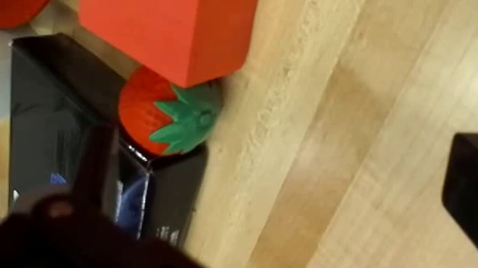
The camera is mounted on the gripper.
> Please check if the toy strawberry at column 167, row 113's width goes beyond 1.2 inches. Yes or no?
yes
> Tell me which of the toy strawberry at column 167, row 113 and the black box at column 65, row 84 is more distant from the lens.
the black box
